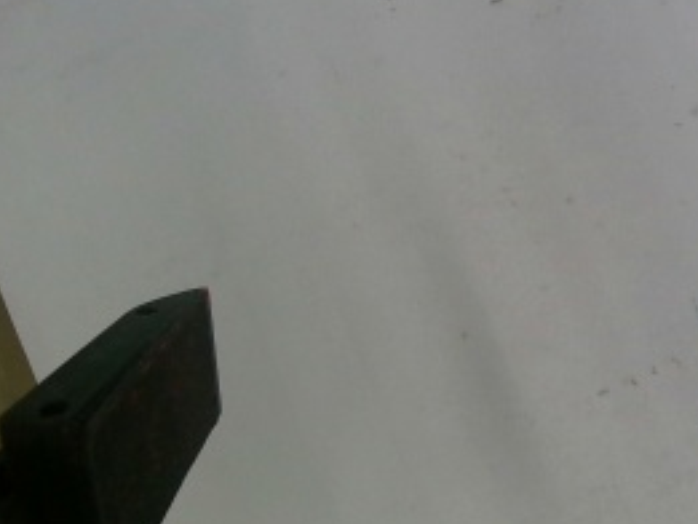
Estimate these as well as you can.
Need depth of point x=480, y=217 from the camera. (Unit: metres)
0.218 m
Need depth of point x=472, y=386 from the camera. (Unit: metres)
0.217 m
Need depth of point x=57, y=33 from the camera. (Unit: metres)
0.243 m
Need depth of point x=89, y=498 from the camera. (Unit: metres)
0.064 m
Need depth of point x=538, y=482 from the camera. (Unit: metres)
0.213 m
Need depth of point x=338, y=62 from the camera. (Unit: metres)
0.227 m
